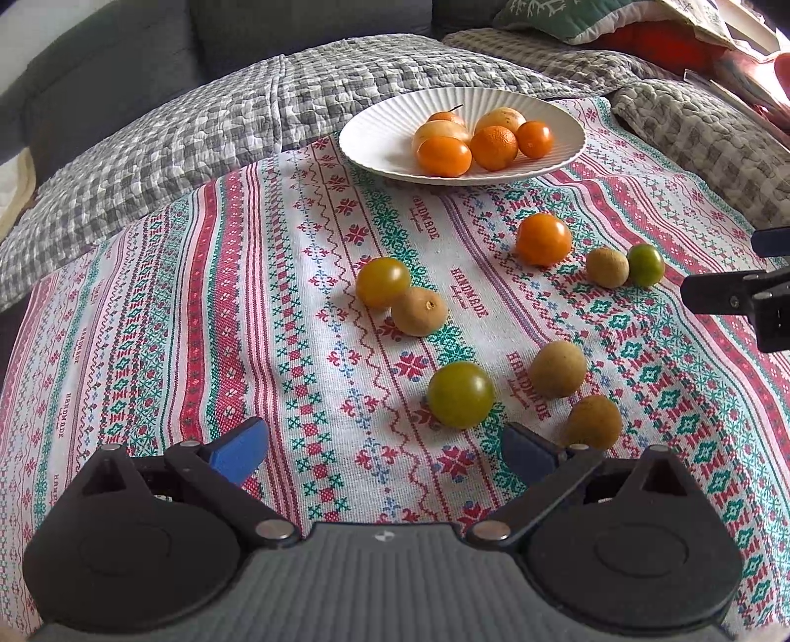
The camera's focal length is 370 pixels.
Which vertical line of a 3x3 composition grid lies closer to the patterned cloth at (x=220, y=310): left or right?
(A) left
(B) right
A
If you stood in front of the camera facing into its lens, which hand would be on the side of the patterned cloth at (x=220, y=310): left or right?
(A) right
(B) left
A
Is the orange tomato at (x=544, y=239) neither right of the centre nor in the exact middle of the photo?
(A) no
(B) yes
A
